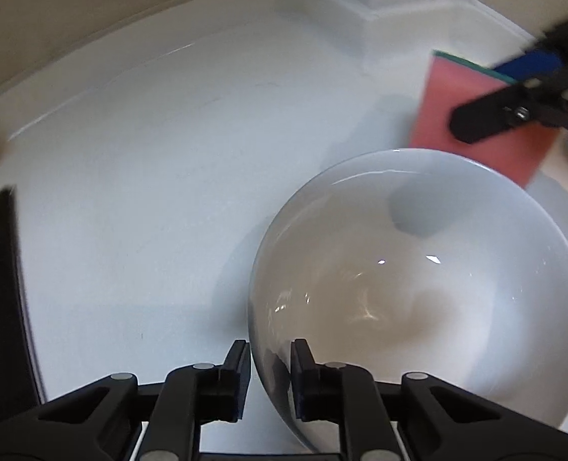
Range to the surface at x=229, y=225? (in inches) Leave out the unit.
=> 10.6
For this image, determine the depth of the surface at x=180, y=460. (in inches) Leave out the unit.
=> 2.2
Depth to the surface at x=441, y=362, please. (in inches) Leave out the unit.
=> 7.6
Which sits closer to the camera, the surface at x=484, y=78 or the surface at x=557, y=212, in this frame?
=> surface at x=484, y=78
